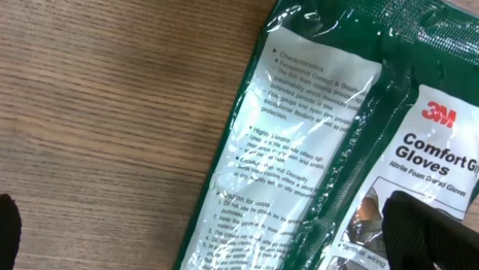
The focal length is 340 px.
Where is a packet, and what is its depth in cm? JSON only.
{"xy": [371, 47], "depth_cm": 14.8}
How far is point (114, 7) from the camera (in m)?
0.150
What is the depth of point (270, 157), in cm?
15.2
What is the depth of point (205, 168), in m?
0.165
